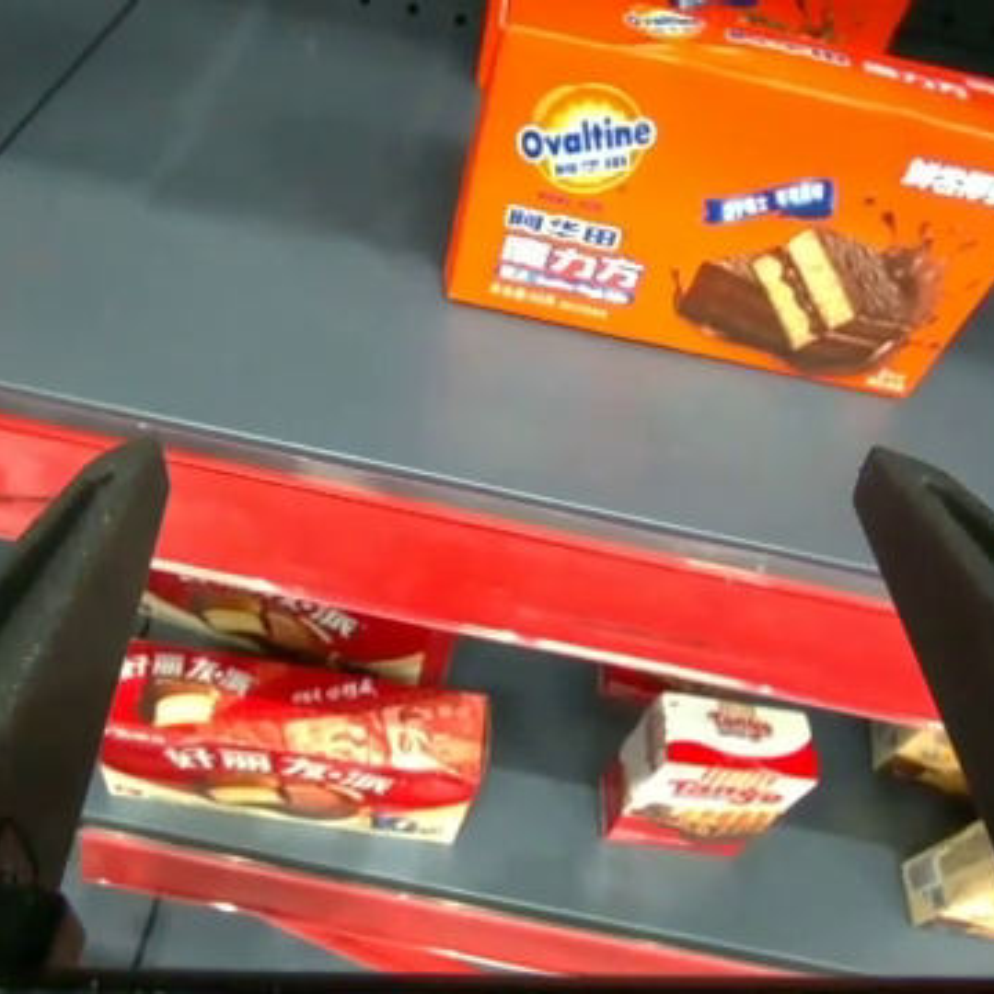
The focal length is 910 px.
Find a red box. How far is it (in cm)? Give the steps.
Location: (713, 768)
Edge pixels: (614, 763), (811, 789)
Size in pixels = √((811 − 614)² + (789 − 763)²) = 199 px
Real size ≈ 12.4 cm
Depth = focal length × real size / size in pixels = 910 × 12.4 / 199 = 56.7 cm
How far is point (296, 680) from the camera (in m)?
0.549
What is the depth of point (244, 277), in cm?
31.3
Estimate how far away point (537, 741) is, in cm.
66.3
